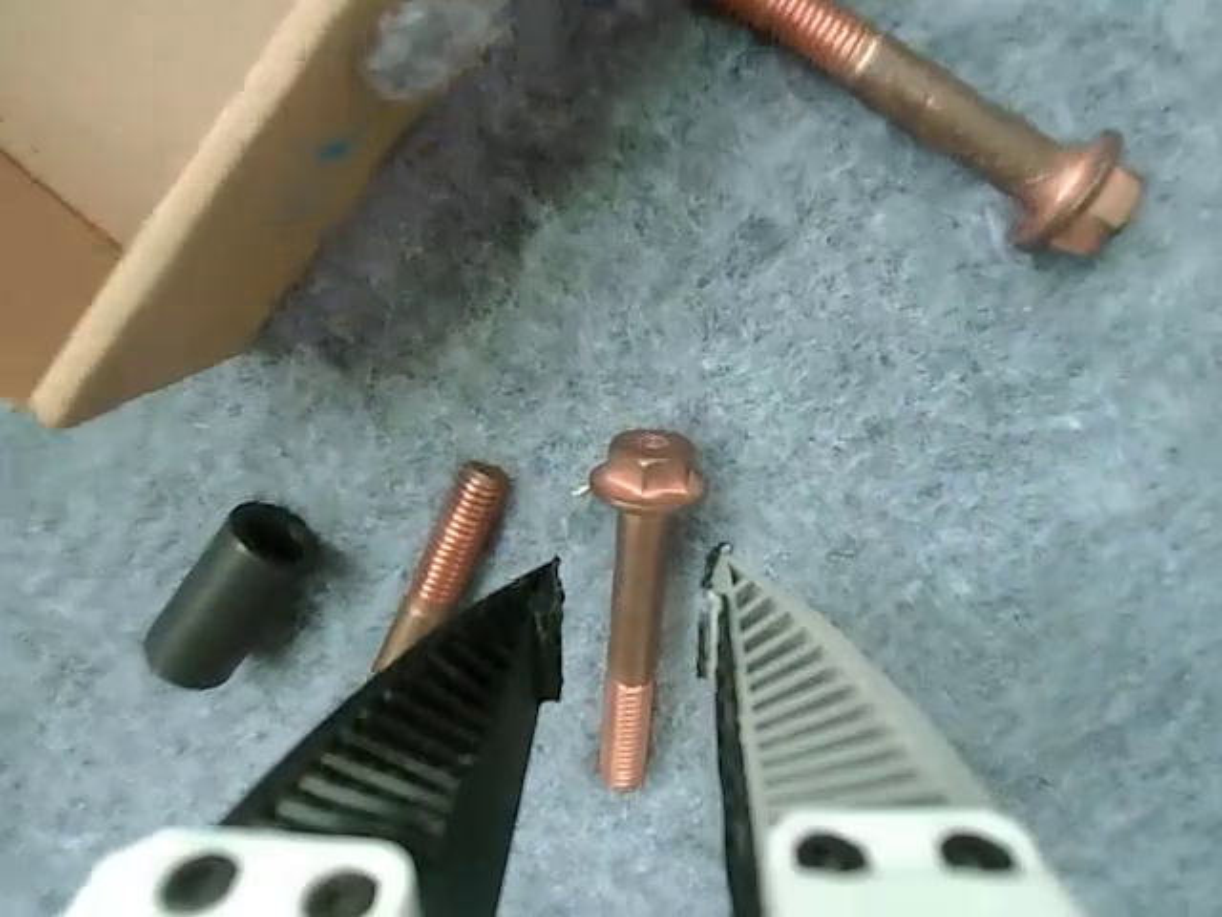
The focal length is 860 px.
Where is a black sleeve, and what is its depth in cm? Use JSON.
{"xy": [231, 595], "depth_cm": 15.6}
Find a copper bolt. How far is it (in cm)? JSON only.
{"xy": [634, 595], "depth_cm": 15.6}
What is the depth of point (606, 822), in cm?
18.3
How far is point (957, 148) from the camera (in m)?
0.133
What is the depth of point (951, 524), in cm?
15.7
